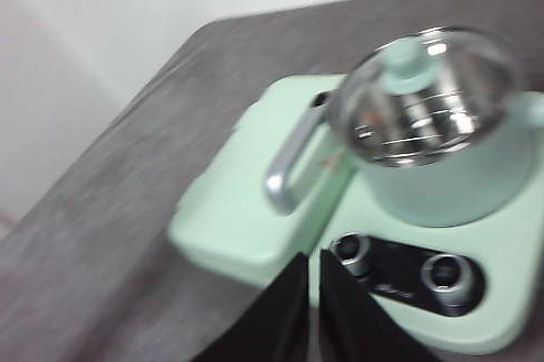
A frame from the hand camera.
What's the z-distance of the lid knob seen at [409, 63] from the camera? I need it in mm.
381 millimetres

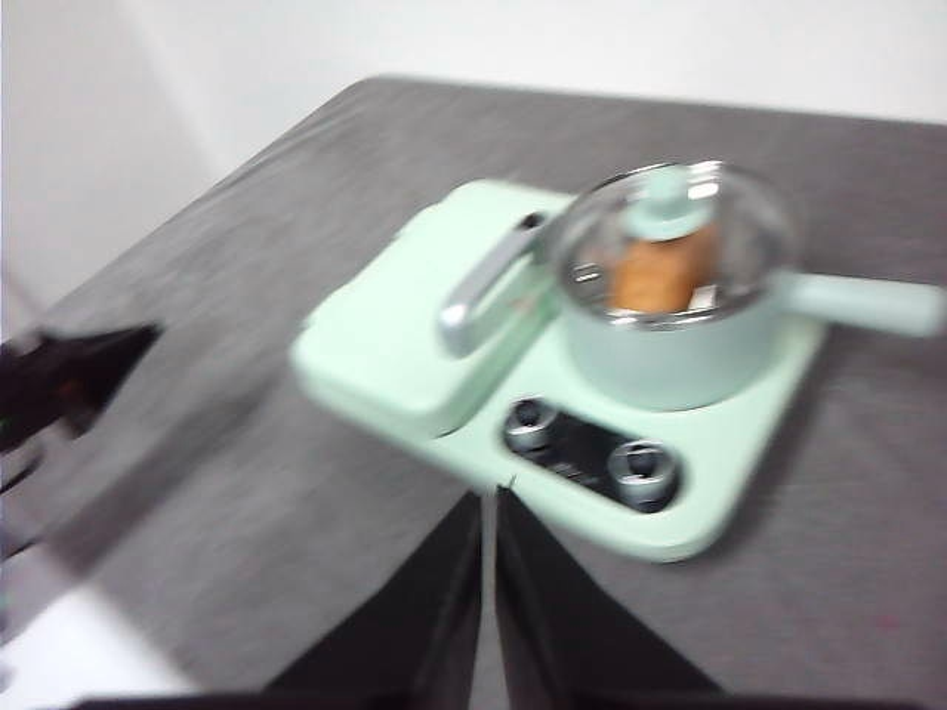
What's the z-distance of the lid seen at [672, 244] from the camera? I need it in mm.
430 millimetres

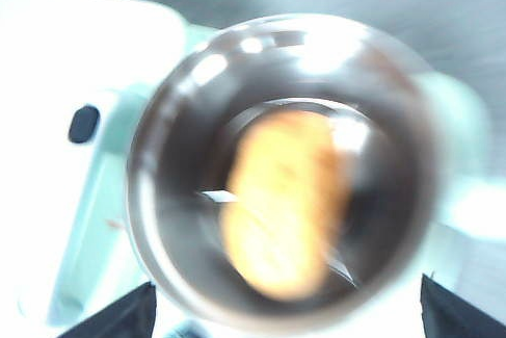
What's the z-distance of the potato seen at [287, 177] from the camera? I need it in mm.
215 millimetres

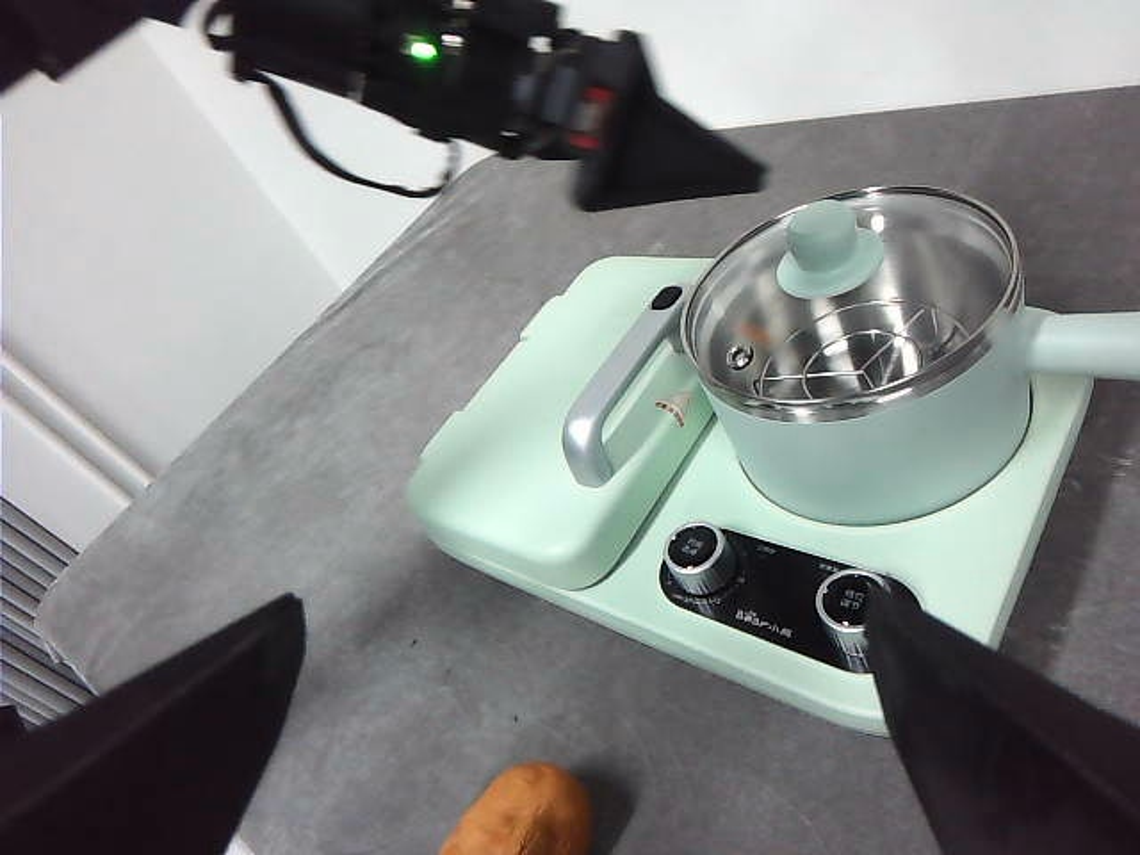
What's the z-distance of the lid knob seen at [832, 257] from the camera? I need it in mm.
367 millimetres

